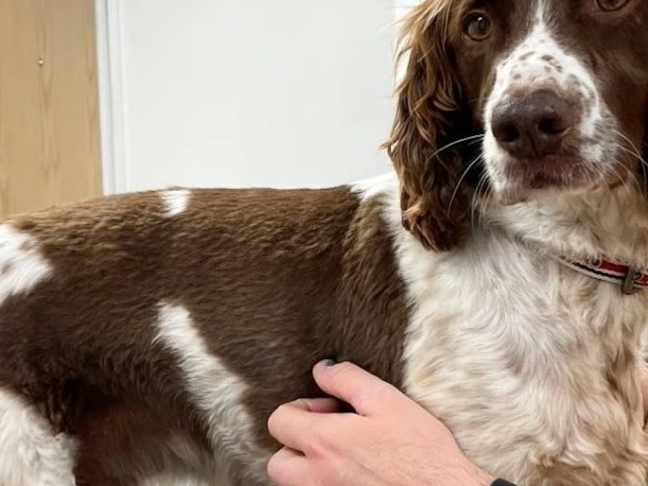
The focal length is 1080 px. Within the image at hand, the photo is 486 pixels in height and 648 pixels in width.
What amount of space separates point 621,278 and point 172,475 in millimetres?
633

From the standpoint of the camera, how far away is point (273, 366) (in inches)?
51.1

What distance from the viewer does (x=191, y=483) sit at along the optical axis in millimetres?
1445

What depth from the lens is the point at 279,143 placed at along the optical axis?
3.39 meters

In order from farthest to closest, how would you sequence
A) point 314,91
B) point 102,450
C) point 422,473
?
point 314,91
point 102,450
point 422,473

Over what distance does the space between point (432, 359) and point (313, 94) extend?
2.20 m

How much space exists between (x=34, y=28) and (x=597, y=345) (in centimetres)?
203

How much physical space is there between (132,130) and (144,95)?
0.38 feet

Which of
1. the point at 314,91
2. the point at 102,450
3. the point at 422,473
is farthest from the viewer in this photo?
the point at 314,91

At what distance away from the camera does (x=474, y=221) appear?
1276 millimetres

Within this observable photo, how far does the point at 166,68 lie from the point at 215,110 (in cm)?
21

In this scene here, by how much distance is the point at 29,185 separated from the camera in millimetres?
2783

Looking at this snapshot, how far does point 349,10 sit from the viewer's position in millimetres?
3296

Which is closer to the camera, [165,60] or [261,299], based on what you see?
[261,299]

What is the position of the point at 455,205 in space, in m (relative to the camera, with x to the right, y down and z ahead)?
(0.15, -0.04, 1.25)

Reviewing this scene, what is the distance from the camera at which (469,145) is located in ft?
4.30

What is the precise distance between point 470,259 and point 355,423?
242 millimetres

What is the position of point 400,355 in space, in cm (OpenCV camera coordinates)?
(9, 13, 126)

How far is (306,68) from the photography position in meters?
3.34

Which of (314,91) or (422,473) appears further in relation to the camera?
(314,91)

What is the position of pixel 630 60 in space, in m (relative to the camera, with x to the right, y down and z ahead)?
(0.34, -0.20, 1.19)

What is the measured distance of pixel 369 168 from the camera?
3.37 metres
